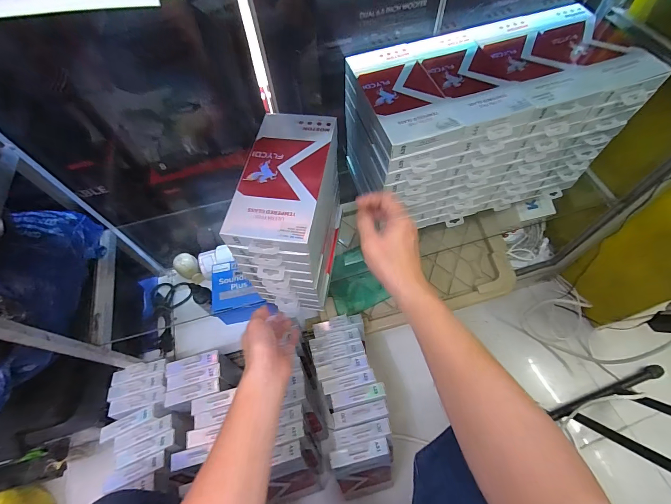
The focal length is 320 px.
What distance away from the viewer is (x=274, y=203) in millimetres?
378

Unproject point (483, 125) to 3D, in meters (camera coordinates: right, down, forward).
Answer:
(0.197, -0.169, 0.429)

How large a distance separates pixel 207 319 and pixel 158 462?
0.334 meters

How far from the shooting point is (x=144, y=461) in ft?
1.822

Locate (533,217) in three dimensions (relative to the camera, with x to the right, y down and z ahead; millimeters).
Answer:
(478, -83, 778)

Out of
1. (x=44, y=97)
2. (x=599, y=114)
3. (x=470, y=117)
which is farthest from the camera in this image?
(x=44, y=97)

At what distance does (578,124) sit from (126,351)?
91.6 cm

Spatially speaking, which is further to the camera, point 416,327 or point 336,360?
point 336,360

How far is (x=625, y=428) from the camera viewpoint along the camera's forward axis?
70.1cm

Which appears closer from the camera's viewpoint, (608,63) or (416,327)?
(416,327)

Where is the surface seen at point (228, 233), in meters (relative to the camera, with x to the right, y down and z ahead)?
(-0.121, -0.021, 0.363)

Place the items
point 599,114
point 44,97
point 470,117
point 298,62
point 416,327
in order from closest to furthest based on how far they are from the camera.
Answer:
point 416,327 → point 470,117 → point 599,114 → point 44,97 → point 298,62

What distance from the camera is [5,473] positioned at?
66.4 centimetres

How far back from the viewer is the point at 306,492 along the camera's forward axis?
0.657 m

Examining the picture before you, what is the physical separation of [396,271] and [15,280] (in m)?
0.571

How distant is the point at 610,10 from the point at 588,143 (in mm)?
245

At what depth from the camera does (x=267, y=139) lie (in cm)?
43.2

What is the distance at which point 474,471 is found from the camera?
0.319m

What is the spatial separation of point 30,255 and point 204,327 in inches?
15.17

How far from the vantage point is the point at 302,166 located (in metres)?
0.404

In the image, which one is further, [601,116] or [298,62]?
[298,62]

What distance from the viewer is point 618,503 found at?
66.6 cm

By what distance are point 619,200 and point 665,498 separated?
604 mm
